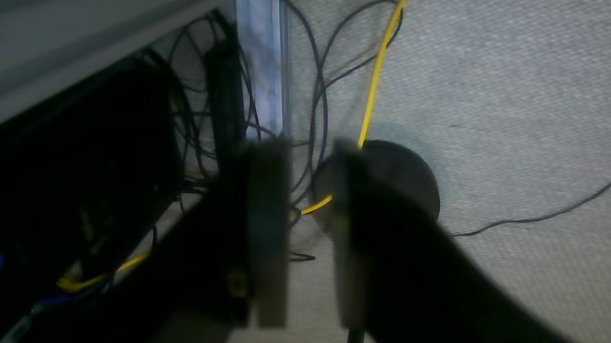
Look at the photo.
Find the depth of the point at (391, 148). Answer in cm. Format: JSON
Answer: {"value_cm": 77.7}
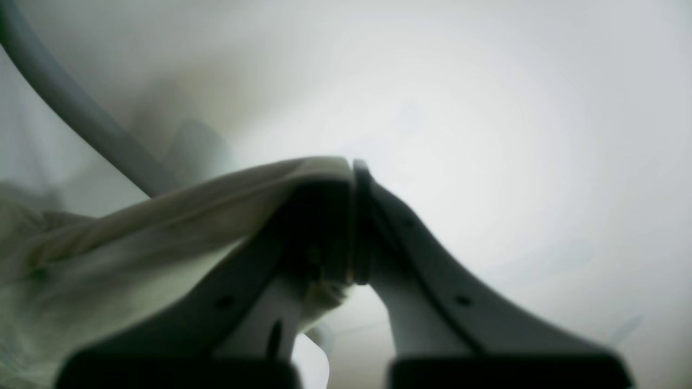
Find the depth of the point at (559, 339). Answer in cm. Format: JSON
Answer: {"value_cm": 5.0}
